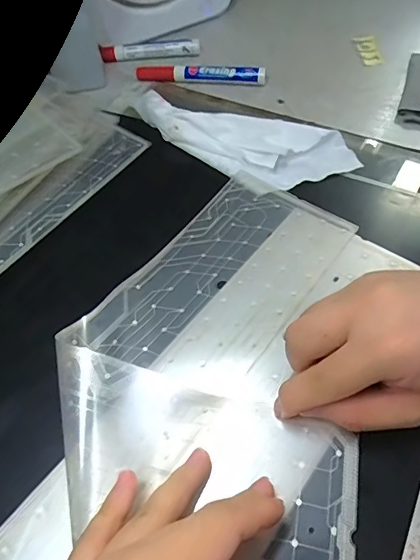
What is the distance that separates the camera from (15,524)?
23.6cm

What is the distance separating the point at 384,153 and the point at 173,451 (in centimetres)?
31.0

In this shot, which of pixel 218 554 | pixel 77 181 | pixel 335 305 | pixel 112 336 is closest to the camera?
pixel 218 554

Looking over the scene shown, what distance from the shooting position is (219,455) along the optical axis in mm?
247

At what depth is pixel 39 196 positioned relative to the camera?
357 mm

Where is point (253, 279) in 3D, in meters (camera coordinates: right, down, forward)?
(0.031, -0.001, 0.315)

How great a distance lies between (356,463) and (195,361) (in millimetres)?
109

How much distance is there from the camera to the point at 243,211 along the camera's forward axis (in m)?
0.35

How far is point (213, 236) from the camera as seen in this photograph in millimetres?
343

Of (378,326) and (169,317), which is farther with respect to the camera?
(169,317)

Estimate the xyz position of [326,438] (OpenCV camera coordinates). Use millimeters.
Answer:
(65, 89, 246)

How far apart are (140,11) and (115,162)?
24.4 cm

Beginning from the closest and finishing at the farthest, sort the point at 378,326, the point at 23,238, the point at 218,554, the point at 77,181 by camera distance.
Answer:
the point at 218,554
the point at 378,326
the point at 23,238
the point at 77,181

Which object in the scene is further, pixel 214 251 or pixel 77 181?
pixel 77 181

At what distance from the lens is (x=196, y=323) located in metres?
0.30

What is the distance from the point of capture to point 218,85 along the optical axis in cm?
46.7

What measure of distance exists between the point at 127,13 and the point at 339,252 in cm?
38.8

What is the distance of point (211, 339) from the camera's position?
29.1cm

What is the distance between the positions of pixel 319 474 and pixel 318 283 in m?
0.13

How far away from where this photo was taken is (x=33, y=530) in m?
0.23

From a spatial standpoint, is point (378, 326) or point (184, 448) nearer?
point (378, 326)

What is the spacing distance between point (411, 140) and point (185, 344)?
0.28 m

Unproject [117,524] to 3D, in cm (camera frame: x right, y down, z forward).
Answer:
(-4.4, 11.6, 20.9)
